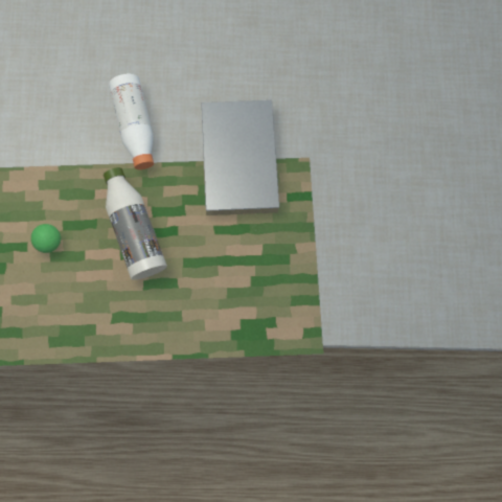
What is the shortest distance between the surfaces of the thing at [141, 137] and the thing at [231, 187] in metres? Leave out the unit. 0.074
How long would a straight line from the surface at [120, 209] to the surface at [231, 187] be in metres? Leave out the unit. 0.165
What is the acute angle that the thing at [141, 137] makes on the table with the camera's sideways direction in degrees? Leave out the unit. 75
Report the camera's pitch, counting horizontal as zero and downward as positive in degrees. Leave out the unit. 77
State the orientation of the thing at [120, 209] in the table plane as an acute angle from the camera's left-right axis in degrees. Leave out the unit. 69
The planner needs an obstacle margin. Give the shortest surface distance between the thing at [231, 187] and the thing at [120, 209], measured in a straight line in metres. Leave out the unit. 0.081
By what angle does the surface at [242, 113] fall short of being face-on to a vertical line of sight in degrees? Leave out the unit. 0
